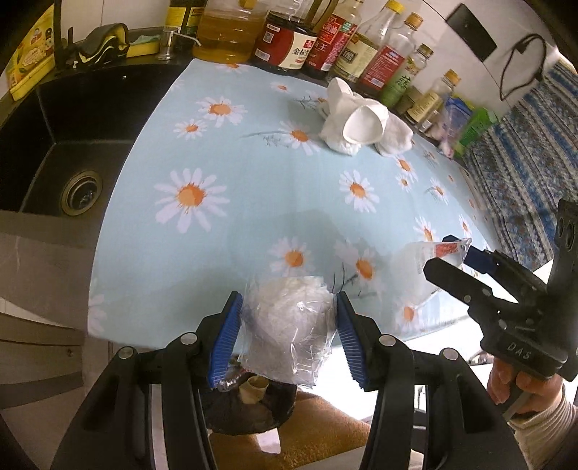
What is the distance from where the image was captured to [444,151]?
1.532 feet

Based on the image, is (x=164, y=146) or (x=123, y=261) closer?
(x=123, y=261)

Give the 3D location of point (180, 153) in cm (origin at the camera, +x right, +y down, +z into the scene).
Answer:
(-10.6, -8.5, 18.6)

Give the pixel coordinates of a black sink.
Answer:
[69, 144]

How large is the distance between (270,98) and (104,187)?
0.36 m

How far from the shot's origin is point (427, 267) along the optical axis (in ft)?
0.44

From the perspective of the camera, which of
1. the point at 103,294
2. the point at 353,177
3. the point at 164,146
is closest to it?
the point at 103,294

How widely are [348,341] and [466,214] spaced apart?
0.49 metres

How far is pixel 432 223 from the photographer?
0.30 meters

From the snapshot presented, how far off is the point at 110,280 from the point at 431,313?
33.0cm

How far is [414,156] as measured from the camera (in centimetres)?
37.9

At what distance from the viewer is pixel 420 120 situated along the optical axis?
0.39 m

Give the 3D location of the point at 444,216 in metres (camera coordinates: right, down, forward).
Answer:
(0.280, -0.045, 0.332)

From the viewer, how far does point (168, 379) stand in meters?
0.05

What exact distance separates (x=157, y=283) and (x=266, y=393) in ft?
1.61

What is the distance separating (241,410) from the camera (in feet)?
1.40

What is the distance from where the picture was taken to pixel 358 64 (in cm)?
31.0

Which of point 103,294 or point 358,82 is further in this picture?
point 358,82
